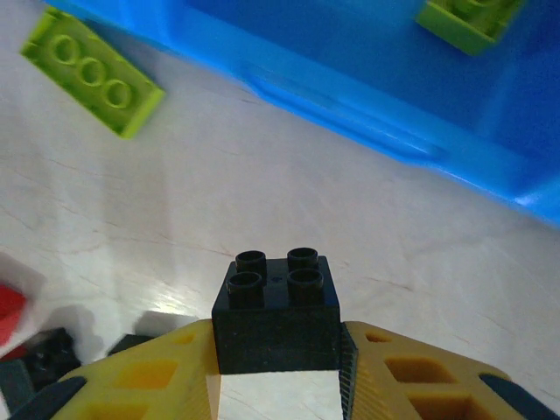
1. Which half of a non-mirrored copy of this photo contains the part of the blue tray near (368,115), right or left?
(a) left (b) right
b
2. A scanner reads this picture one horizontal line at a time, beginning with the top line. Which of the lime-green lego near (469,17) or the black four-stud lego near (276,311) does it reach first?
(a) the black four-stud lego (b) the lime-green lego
b
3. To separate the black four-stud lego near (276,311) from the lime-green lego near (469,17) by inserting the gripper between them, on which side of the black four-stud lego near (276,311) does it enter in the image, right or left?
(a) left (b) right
b
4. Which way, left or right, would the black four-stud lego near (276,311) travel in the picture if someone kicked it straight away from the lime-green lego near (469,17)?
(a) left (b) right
a
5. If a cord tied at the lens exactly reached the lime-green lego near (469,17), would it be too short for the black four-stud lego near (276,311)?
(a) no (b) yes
a
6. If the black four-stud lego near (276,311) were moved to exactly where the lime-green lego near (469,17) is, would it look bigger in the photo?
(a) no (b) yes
a
